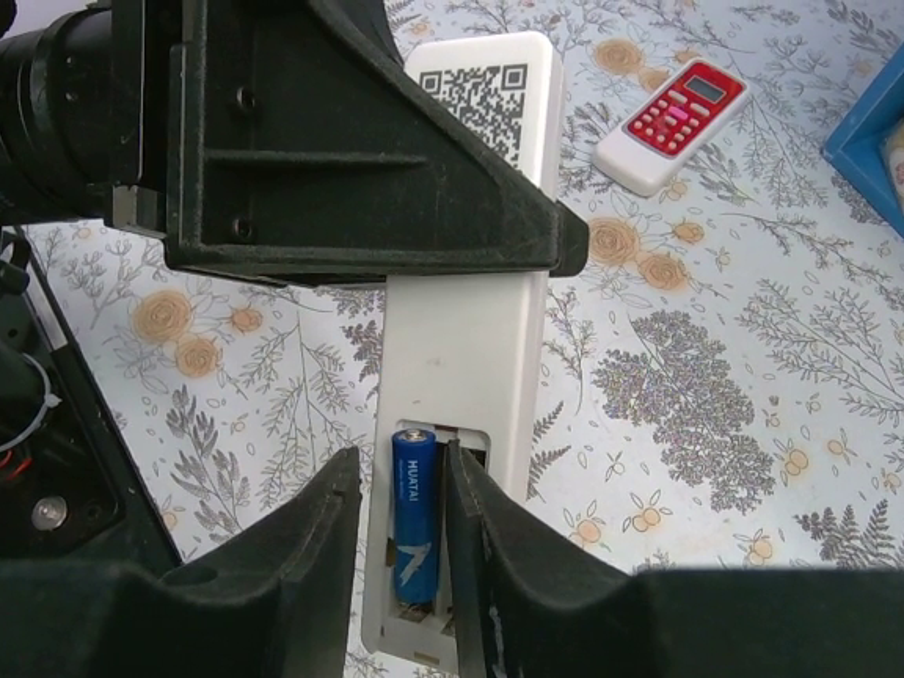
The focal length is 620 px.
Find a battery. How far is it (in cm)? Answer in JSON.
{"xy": [415, 512], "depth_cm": 14.3}
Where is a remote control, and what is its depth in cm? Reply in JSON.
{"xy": [470, 339], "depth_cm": 13.8}
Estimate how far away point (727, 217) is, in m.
0.424
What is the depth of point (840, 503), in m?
0.343
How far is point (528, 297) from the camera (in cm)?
13.3
